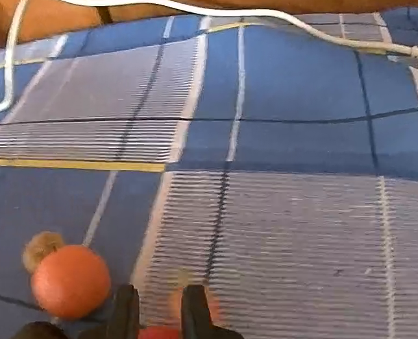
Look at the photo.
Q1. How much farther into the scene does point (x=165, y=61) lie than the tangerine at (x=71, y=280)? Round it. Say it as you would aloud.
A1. seventeen centimetres

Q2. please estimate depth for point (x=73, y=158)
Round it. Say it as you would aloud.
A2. twenty-eight centimetres

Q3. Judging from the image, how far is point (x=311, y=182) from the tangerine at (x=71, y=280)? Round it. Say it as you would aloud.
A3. fourteen centimetres

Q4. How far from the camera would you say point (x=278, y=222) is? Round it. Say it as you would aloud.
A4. twenty-two centimetres

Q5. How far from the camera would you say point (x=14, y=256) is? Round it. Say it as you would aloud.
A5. twenty-two centimetres

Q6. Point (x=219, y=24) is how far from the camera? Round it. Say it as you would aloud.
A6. thirty-five centimetres

